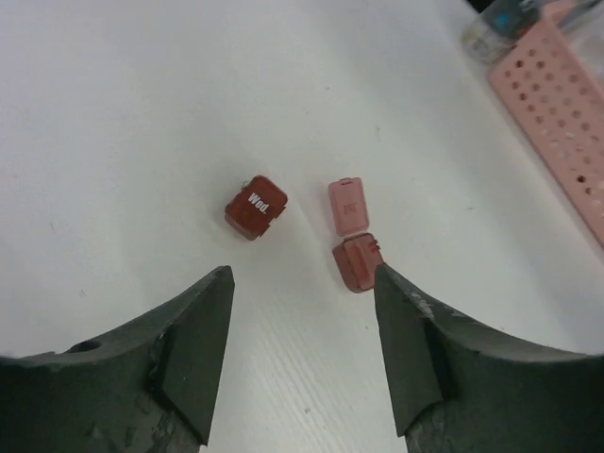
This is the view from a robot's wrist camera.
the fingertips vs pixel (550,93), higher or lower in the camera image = lower
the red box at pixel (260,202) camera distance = 24.6 cm
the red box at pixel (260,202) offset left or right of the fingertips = left: 2.8 cm
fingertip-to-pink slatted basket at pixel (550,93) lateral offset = right: 24.5 cm
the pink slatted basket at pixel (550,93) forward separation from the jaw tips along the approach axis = 24.9 cm
